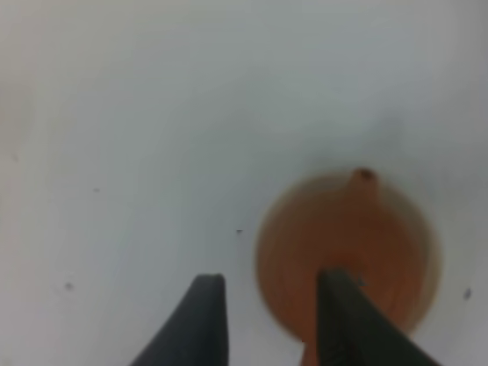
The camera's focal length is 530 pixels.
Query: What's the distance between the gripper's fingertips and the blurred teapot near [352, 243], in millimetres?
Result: about 188 mm
